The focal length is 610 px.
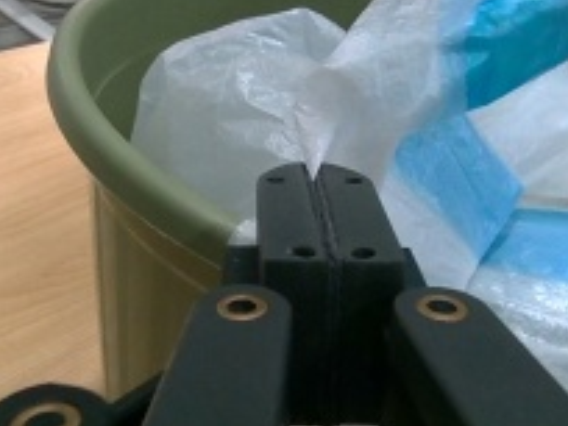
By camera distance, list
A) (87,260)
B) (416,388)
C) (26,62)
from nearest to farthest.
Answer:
(416,388) < (87,260) < (26,62)

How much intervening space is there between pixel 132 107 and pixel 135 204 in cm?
12.0

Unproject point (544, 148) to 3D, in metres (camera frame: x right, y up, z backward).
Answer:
(0.072, 0.018, -0.169)

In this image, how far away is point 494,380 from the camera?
0.063 metres

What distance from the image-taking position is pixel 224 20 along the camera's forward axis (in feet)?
0.938

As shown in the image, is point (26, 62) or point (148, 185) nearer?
point (148, 185)

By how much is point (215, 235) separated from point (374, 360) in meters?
0.053

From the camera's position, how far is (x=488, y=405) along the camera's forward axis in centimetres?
6.0

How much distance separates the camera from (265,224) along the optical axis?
0.096 metres

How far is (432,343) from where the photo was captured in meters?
0.070

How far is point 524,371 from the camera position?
64mm

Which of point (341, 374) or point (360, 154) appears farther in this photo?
point (360, 154)

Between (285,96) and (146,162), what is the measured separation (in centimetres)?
4.4

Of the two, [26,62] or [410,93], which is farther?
[26,62]

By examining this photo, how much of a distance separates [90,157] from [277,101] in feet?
0.167

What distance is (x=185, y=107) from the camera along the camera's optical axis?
6.68 inches

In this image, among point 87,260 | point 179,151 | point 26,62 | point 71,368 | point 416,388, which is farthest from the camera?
point 26,62

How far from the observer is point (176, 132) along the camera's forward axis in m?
0.168

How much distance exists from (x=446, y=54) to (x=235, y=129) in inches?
2.26

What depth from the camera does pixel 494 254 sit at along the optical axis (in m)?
0.147

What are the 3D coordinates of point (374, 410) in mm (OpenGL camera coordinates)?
(14, -31, -93)

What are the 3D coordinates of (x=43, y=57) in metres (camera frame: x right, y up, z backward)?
(-0.229, 0.148, -0.573)
